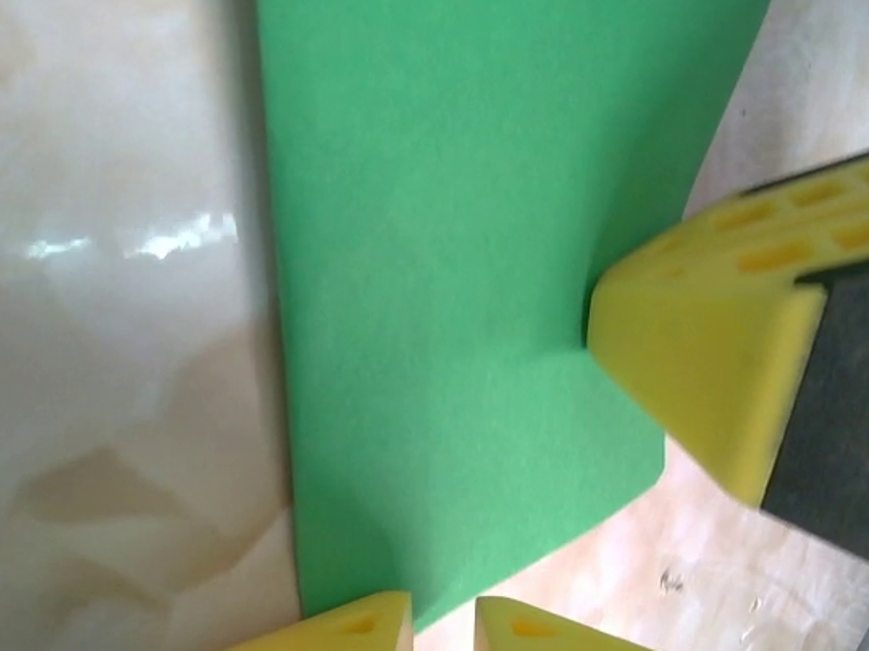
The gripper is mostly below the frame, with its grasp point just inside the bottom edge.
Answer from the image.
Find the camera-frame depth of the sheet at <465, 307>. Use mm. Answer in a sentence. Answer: The sheet at <465, 307> has a depth from the camera of 92 mm.
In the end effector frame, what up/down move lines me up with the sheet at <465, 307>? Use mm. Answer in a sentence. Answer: According to the wrist camera, the sheet at <465, 307> sits relative to the claw's center line at 43 mm up.
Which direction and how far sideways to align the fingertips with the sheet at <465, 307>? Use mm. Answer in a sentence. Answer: Centering the tool tip on the sheet at <465, 307> calls for a sideways translation of 3 mm right.
